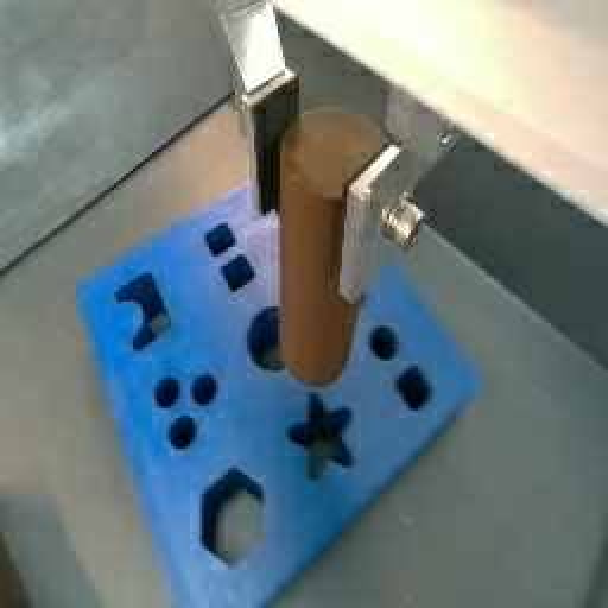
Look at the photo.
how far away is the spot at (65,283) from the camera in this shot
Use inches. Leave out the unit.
14.3
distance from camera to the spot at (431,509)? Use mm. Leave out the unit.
278
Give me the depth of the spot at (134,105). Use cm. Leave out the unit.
42.2
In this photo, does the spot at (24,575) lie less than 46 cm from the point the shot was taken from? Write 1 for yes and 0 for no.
1
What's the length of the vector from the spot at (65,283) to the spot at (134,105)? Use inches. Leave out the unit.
6.8
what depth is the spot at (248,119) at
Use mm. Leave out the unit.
131
